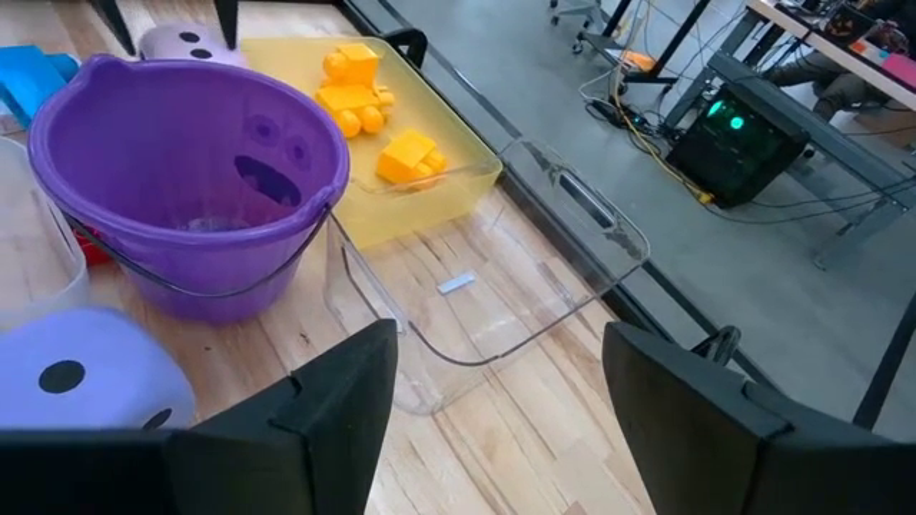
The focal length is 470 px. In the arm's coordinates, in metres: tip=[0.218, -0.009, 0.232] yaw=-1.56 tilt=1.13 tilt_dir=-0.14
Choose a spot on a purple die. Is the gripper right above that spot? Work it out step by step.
Purple die: at (90, 376)
Going straight down, the gripper lands: below the picture
Offset right in the picture ≈ -0.147 m
Offset up in the picture ≈ 0.051 m
Picture right, in the arm's axes = (cos(yaw), sin(yaw)) = (cos(-1.56), sin(-1.56)) = (0.011, -1.000)
Picture up, in the arm's axes = (-sin(yaw), cos(yaw)) = (1.000, 0.011)
Move = offset right * picture right + offset up * picture up = -0.147 * (0.011, -1.000) + 0.051 * (1.000, 0.011) = (0.049, 0.148) m
New position = tip + move = (0.218, -0.009) + (0.049, 0.148) = (0.267, 0.139) m
Distance to move = sqrt(0.049^2 + 0.148^2) = 0.156 m
Lined up (within 0.02 m)? 0.156 >= 0.02, so no
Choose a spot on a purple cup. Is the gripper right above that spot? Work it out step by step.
Purple cup: at (189, 156)
Going straight down, the gripper lands: below the picture
Offset right in the picture ≈ -0.170 m
Offset up in the picture ≈ 0.235 m
Picture right, in the arm's axes = (cos(yaw), sin(yaw)) = (cos(-1.56), sin(-1.56)) = (0.011, -1.000)
Picture up, in the arm's axes = (-sin(yaw), cos(yaw)) = (1.000, 0.011)
Move = offset right * picture right + offset up * picture up = -0.170 * (0.011, -1.000) + 0.235 * (1.000, 0.011) = (0.233, 0.173) m
New position = tip + move = (0.218, -0.009) + (0.233, 0.173) = (0.451, 0.164) m
Distance to move = sqrt(0.233^2 + 0.173^2) = 0.290 m
Lined up (within 0.02 m)? 0.290 >= 0.02, so no
